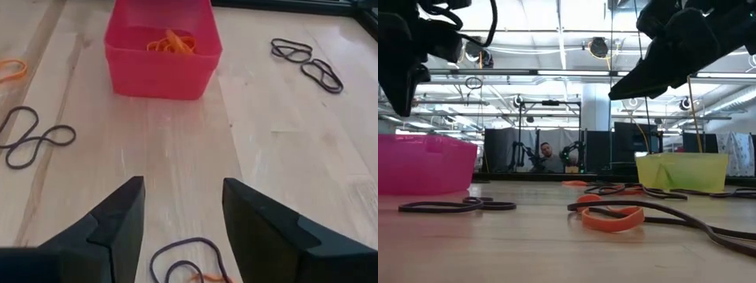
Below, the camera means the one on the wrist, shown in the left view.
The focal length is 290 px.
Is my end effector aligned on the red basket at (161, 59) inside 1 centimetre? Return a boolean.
False
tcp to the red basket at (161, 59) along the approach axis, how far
213 millimetres.
